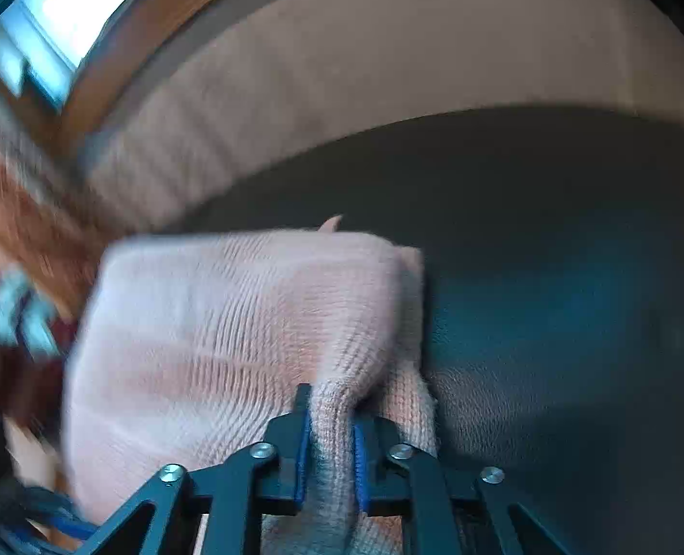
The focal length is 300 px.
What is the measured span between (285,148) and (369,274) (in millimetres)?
409

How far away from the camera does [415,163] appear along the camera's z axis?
0.865ft

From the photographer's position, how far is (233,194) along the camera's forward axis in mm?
420

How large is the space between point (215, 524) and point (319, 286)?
11.9 centimetres

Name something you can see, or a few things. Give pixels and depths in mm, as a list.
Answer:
- seat (574, 315): 117 mm

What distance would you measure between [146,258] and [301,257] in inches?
5.42

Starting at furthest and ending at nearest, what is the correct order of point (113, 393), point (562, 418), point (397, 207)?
point (397, 207)
point (113, 393)
point (562, 418)

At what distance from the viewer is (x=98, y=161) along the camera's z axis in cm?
50.6

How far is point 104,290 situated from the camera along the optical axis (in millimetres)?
198

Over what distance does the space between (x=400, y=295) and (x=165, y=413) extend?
0.151m

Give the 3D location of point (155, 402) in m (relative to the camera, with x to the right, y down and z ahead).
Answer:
(-0.116, 0.075, 0.146)

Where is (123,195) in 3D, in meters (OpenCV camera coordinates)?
(-0.548, -0.227, 0.587)

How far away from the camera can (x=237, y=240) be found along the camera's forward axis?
201mm

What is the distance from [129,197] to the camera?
595 mm

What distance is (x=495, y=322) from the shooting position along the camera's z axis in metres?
0.136

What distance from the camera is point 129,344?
0.170 meters

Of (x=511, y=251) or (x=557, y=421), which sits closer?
(x=557, y=421)
